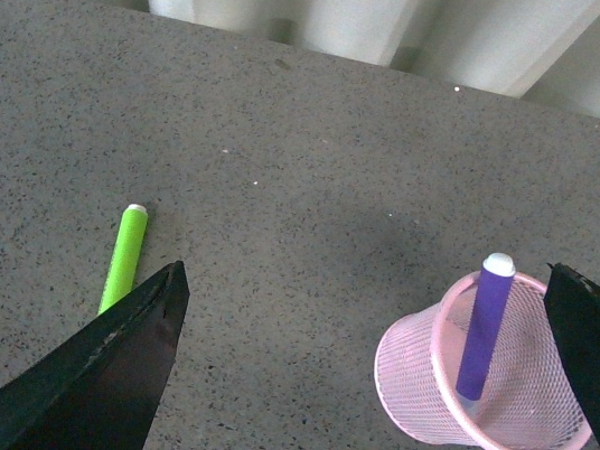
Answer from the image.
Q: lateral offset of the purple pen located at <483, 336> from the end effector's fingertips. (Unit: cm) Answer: Right by 7.2 centimeters
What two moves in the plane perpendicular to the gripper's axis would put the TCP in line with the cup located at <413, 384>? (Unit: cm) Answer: Right by 3.8 centimeters, down by 13.5 centimeters
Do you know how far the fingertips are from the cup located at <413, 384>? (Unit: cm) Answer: Approx. 15.7 centimeters
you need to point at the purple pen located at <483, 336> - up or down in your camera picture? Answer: Down
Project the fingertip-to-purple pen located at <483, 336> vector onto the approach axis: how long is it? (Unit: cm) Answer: Approx. 8.1 centimeters
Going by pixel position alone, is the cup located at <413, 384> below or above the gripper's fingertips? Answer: Below
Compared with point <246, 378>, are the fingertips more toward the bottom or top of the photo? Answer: Top
